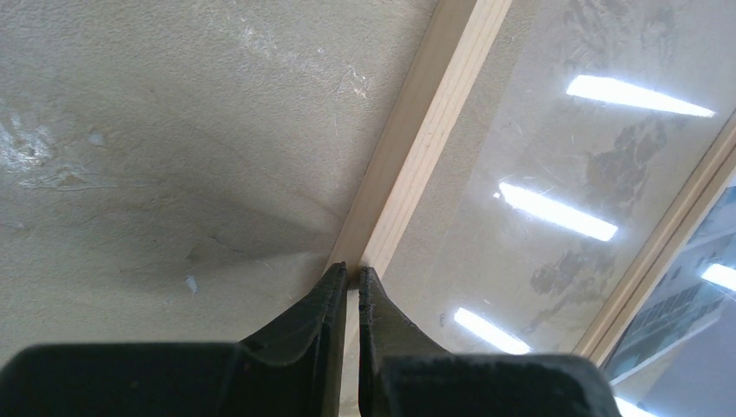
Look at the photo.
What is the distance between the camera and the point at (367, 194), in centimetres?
14.8 cm.
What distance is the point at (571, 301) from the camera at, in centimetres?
31.1 cm.
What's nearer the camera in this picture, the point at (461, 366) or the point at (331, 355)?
The point at (461, 366).
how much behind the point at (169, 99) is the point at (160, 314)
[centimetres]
2.8 cm.
